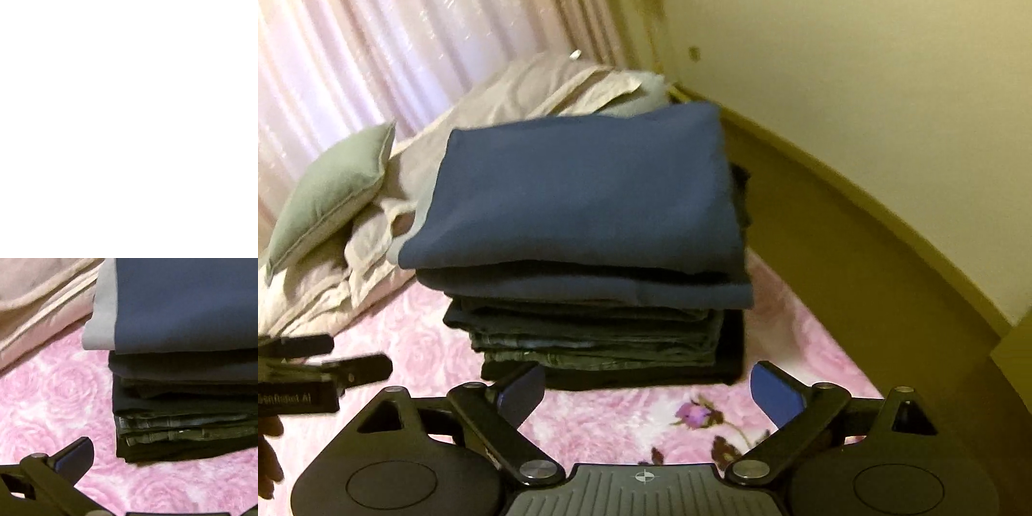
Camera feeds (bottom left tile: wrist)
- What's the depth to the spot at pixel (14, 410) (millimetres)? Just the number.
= 522
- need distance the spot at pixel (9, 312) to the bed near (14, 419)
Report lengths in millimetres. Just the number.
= 217
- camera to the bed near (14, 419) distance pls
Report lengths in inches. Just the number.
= 20.1
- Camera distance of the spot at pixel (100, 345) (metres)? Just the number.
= 0.262
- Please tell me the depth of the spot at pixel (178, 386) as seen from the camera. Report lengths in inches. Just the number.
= 12.3
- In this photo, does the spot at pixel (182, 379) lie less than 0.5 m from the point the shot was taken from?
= yep
